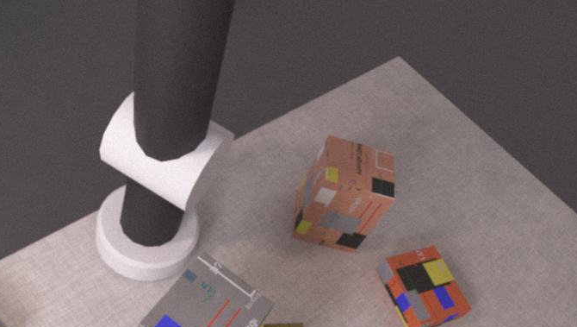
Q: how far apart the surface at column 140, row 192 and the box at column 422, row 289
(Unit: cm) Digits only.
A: 34.6
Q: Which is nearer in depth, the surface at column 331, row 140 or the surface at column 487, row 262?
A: surface at column 331, row 140
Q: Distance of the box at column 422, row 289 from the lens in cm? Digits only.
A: 70.2
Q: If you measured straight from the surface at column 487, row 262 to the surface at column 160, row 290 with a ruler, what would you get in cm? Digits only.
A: 42.4
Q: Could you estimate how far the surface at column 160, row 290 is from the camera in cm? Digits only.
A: 63.1
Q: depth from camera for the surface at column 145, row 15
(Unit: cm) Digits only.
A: 36.8
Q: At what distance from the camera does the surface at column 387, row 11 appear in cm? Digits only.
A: 275.5
